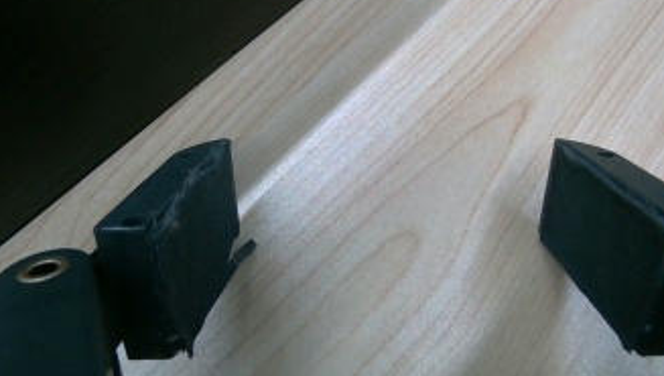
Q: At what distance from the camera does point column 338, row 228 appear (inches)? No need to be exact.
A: 4 in
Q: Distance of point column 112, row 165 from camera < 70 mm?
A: No
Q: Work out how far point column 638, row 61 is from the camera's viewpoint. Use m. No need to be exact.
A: 0.12 m
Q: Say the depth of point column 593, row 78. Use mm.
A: 119 mm
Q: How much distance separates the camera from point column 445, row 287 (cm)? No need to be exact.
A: 10 cm
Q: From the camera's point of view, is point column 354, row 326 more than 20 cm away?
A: No
